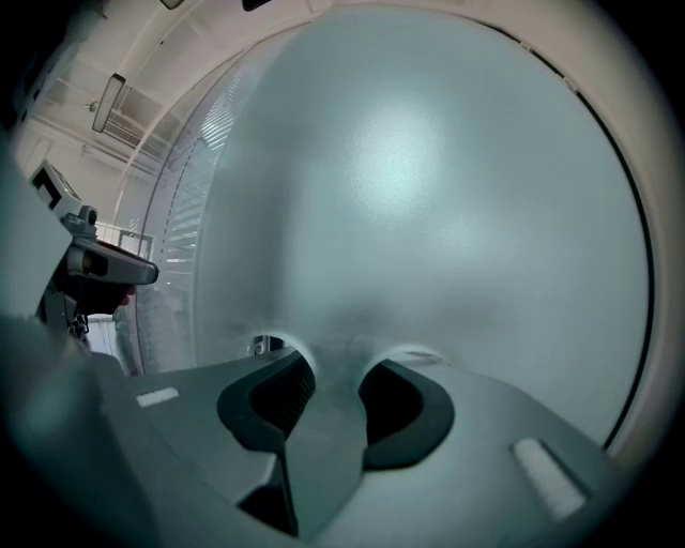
<question>Which one is less deep in the scene, the point at 402,247 or the point at 257,187?</question>
<answer>point at 402,247</answer>
<question>Which object, the point at 445,203 or the point at 311,167, has more distance to the camera?</question>
<answer>point at 311,167</answer>
<question>Measure how far the point at 402,247 and the point at 311,167 are from each other. Report lengths in cm.</question>
<answer>12.7</answer>
<question>Depth of the point at 481,222 from the viewer, in cm?</question>
<answer>11.6</answer>
<question>From where this photo was taken, how far away is the point at 361,187, in cm?</question>
<answer>14.4</answer>
